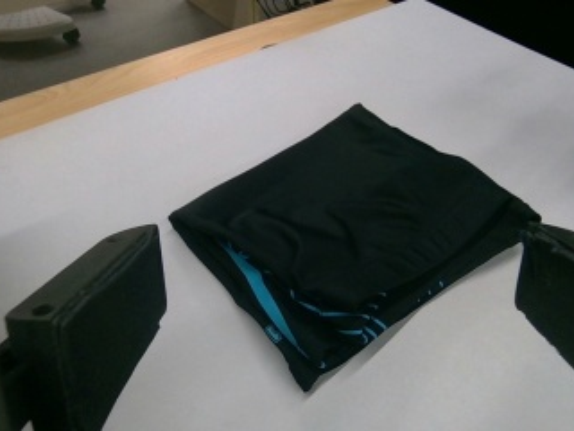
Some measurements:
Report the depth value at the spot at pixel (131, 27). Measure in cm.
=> Approx. 175.3 centimetres.
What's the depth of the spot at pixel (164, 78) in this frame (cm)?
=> Approx. 44.9 centimetres.
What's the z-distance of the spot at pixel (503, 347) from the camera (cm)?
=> Approx. 23.4 centimetres.
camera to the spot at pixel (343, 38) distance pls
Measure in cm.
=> Approx. 48.3 centimetres.
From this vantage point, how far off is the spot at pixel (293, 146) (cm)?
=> Approx. 33.2 centimetres.
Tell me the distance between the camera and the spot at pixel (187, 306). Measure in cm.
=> Approx. 24.8 centimetres.
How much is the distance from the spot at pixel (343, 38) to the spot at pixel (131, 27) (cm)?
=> Approx. 160.5 centimetres.
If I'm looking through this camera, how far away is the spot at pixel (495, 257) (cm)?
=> Approx. 27.7 centimetres.
